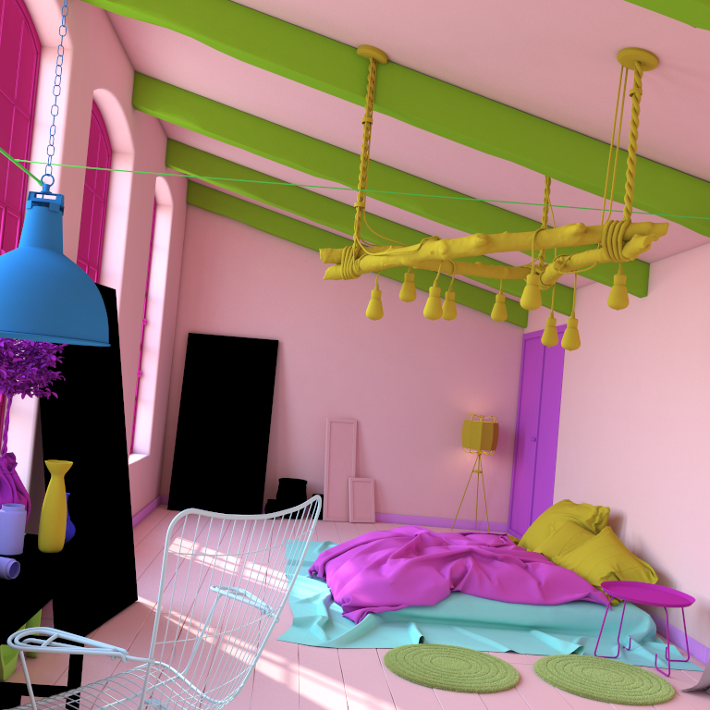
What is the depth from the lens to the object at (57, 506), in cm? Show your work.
Opposite edges: (58, 460), (50, 553)
True size across the line of sight ≈ 40.2 cm
Size in the image = √((58 − 50)² + (553 − 460)²) = 93 px
Focal length ≈ 820 px
Distance = focal length × true size ÷ size in the image = 820 × 40.2 ÷ 93 = 354.5 cm
